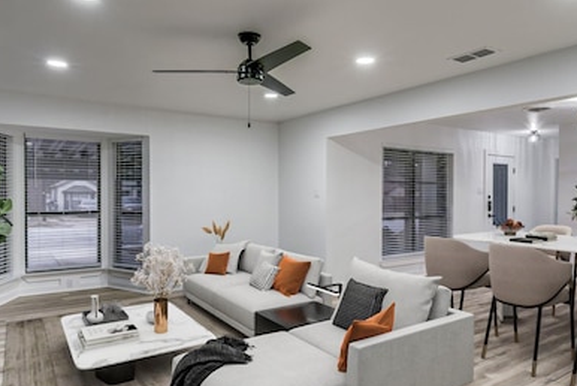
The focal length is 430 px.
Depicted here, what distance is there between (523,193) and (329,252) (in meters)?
5.03

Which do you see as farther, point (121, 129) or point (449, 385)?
point (121, 129)

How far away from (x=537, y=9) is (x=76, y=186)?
5936 mm

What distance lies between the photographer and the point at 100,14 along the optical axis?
2888 millimetres

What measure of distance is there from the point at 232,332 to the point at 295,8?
302cm

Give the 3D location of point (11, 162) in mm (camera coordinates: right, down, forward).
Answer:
(-3649, -402, 5733)

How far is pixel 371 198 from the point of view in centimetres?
679

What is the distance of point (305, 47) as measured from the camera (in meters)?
2.78

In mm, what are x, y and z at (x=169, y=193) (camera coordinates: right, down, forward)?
(-1705, 13, 6216)

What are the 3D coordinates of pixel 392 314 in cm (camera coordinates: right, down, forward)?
(65, 76, 266)

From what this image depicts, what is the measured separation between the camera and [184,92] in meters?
5.02

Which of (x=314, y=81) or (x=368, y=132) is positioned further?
(x=368, y=132)

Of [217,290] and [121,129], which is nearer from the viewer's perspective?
[217,290]

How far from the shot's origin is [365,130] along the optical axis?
5544mm

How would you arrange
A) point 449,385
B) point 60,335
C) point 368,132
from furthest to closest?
1. point 368,132
2. point 60,335
3. point 449,385

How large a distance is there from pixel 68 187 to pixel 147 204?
1.17 m

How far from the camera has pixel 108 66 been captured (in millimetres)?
4078

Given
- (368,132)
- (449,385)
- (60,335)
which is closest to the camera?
(449,385)

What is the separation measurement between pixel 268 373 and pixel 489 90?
326 centimetres

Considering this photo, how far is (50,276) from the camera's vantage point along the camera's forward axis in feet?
19.6

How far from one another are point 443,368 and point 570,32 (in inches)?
101

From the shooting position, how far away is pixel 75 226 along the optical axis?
625cm

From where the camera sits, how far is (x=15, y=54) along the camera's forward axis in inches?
148
